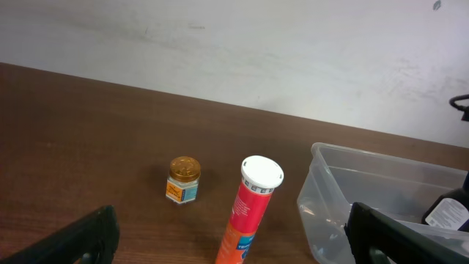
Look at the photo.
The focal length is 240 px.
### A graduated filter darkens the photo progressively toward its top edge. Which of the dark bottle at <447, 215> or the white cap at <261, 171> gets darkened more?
the white cap

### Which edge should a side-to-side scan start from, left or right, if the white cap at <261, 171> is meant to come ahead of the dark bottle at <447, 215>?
left

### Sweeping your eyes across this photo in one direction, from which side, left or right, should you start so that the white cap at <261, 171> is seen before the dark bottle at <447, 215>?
left

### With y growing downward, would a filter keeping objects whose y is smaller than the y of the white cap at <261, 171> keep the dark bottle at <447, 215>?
no

